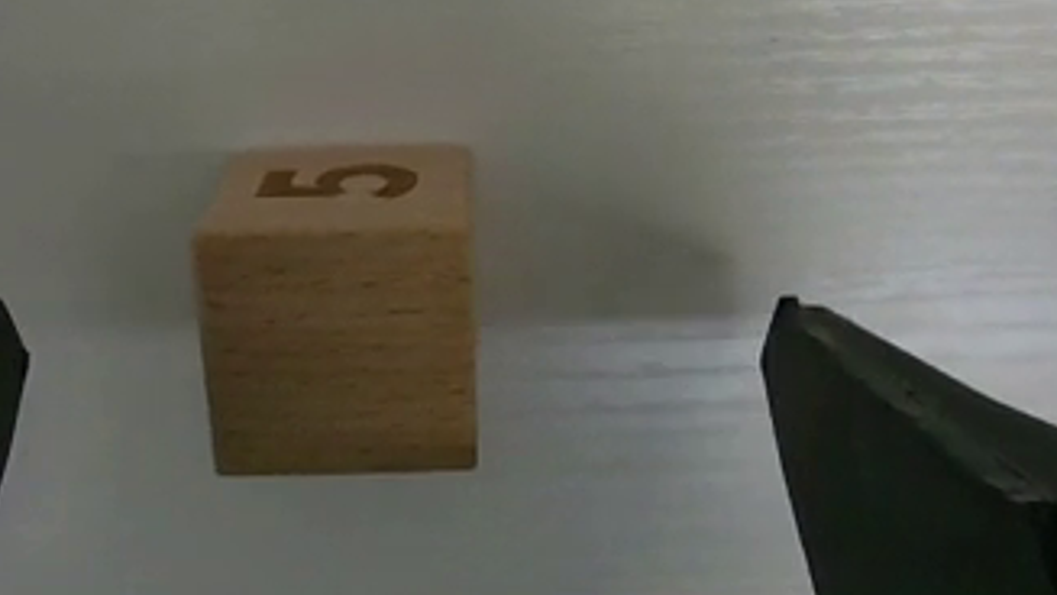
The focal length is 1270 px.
Give your best guess for how wide the numbered block is. (Unit: centimetres) Leave out the unit. -> 2.9
Depth estimate for the numbered block, please. (Unit: centimetres) Leave out the unit. -> 13.6
